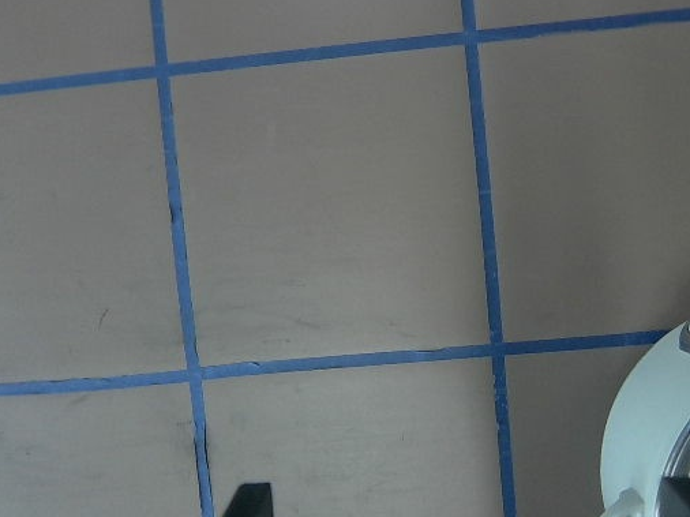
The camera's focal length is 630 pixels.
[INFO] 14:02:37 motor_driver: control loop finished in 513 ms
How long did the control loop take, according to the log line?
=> 513 ms
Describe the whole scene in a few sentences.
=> A plain greyish surface is marked with a grid of blue lines that look like tape, with a few small scuffs here and there. A white, rounded object is partly visible at the lower right edge. A small dark shape pokes in at the bottom edge, left of centre.
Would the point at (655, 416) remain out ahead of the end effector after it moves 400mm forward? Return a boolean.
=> False
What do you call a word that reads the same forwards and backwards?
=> A word that reads the same in both directions is called a palindrome.
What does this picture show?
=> It shows a mostly empty greyish surface divided by blue lines, with part of a rounded white object at the right edge.
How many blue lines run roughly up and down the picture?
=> There are two blue lines running roughly up and down.
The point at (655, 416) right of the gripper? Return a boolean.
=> True
